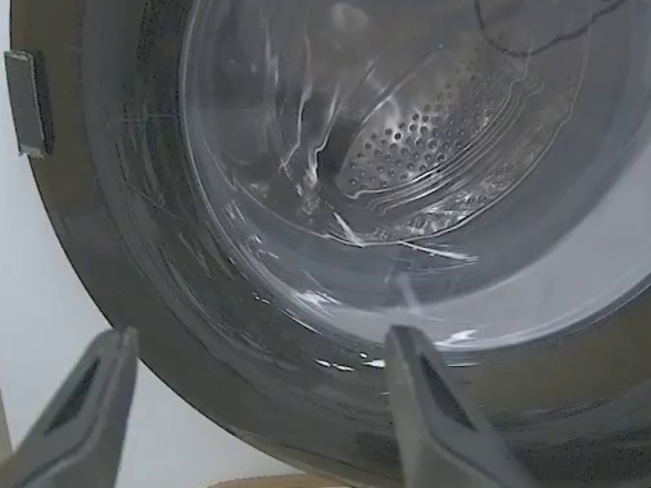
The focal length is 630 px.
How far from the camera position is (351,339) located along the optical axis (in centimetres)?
47.7

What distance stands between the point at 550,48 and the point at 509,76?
0.101 feet

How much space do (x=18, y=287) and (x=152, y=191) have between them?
0.14 metres

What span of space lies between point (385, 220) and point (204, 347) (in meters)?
0.17

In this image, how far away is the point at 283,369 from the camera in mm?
456

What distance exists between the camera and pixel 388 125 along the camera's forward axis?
1.568 ft

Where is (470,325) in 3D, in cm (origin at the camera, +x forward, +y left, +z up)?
(48.6, -10.9, -6.3)

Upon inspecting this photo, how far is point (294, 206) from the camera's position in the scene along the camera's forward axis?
1.607 ft

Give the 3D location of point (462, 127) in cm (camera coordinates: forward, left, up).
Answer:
(47.9, -9.9, 8.3)

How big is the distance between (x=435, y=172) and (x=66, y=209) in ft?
0.88

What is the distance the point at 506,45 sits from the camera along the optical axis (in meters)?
0.45

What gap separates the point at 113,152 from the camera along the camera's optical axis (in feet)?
1.33

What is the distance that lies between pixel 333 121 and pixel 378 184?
60 mm

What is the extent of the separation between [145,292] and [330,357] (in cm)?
14.4

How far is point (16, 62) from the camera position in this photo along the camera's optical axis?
0.36 m

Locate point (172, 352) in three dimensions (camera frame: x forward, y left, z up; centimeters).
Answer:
(44.5, 11.2, -7.9)

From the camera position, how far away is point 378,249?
50.4 cm

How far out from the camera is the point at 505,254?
494 millimetres
